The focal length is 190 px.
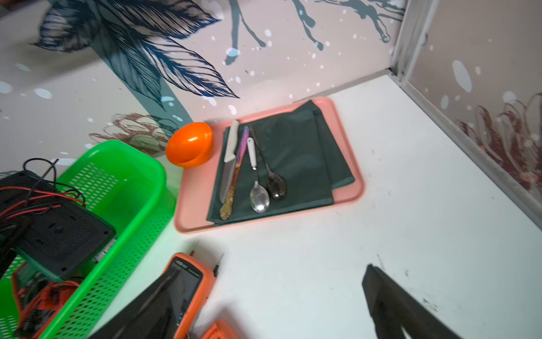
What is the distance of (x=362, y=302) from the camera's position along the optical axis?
269 millimetres

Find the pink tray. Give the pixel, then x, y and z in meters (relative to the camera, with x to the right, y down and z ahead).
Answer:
(349,188), at (0.144, 0.036, 0.353)

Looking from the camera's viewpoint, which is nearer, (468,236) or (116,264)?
(468,236)

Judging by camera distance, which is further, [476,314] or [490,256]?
[490,256]

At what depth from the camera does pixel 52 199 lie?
0.31m

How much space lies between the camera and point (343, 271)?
0.29m

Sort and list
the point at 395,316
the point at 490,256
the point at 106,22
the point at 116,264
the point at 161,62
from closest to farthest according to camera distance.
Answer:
1. the point at 395,316
2. the point at 490,256
3. the point at 116,264
4. the point at 106,22
5. the point at 161,62

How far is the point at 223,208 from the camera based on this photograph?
0.38 m

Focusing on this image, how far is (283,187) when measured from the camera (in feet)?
1.23

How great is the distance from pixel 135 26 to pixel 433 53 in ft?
2.06

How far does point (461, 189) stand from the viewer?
315 mm

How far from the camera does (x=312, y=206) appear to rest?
34.2 centimetres

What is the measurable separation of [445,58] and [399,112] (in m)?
0.14

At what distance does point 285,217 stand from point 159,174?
242 millimetres

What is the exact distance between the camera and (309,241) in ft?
1.07

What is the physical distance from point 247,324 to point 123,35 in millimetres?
526

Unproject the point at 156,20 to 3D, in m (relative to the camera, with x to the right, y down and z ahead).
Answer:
(-0.220, -0.261, 0.362)

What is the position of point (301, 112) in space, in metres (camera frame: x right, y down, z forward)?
(0.071, -0.121, 0.450)
